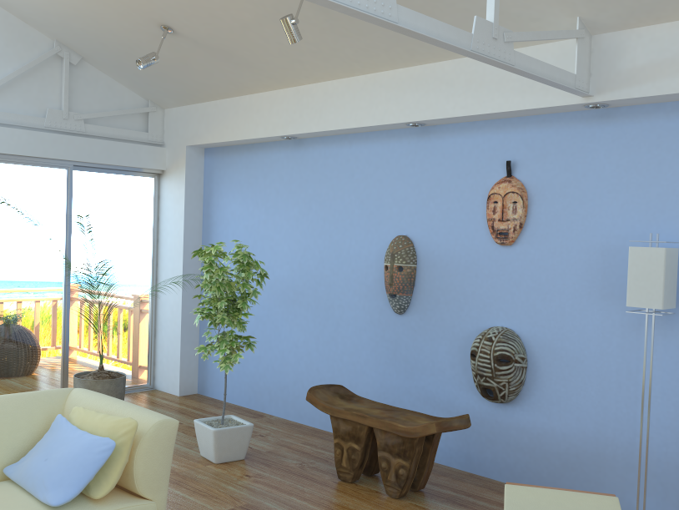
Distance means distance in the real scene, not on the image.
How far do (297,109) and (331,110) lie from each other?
1.14 feet

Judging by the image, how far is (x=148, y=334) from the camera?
669 cm

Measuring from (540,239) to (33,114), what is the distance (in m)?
4.01

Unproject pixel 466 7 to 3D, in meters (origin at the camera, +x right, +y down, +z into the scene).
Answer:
(0.68, -1.33, 4.02)

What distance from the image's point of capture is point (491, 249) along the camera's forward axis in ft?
15.0

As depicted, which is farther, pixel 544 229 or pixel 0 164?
pixel 0 164

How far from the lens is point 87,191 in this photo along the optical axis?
6185 mm

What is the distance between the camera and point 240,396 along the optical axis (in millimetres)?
6195

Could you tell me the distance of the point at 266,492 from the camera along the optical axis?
415 cm

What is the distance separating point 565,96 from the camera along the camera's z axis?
13.3 feet

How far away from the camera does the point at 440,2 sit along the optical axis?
404cm

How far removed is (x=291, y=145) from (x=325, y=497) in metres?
2.80

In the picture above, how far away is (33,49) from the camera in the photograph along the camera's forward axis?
578cm

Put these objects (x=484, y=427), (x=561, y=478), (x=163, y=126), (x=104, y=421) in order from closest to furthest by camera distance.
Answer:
1. (x=104, y=421)
2. (x=561, y=478)
3. (x=484, y=427)
4. (x=163, y=126)

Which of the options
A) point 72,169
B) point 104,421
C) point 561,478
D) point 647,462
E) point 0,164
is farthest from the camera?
point 72,169

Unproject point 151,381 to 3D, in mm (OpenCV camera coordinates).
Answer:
(-1725, 1163, 6708)

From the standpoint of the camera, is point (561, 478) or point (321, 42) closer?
point (561, 478)

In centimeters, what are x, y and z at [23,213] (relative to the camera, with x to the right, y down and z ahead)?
(-249, -33, 574)

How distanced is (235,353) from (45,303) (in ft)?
6.87

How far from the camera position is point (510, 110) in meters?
4.28

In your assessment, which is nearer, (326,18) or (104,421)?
(104,421)

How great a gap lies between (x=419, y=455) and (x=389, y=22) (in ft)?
7.93

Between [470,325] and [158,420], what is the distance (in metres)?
2.24
